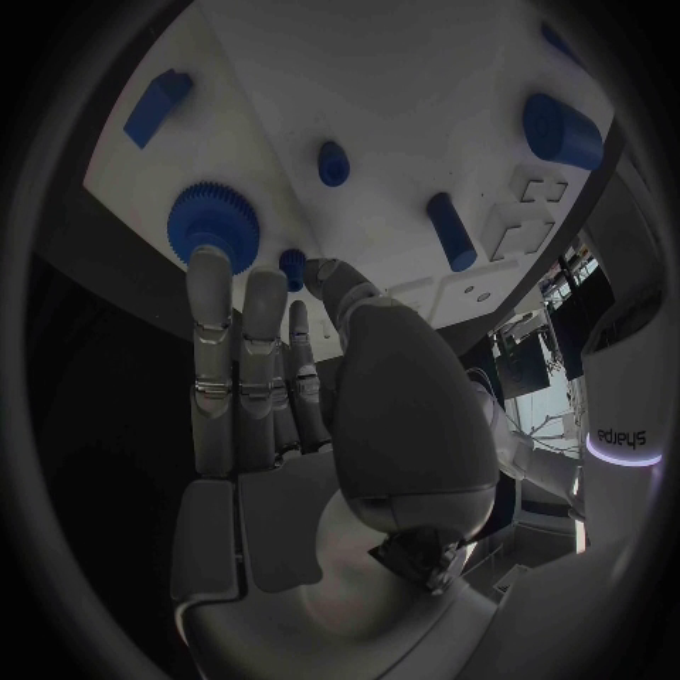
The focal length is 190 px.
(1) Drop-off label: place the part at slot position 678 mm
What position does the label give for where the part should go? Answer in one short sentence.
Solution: The part should go at slot position 678 mm.
(2) quick q: the point at (x=428, y=265) under 14 in from the cam? Answer in JSON.
Solution: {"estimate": true}
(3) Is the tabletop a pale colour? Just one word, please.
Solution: Yes
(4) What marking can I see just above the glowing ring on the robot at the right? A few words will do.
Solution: The word "sharpa", upside down
(5) Depth check: is the small blue peg at (x=293, y=264) in front of the blue toothed gear at (x=214, y=225) from the camera's point of view? Answer in JSON.
Solution: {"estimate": false}
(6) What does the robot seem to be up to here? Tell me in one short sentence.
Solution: It seems to be reaching for parts on a table with its hand.
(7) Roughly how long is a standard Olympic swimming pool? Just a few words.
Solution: About 50 metres
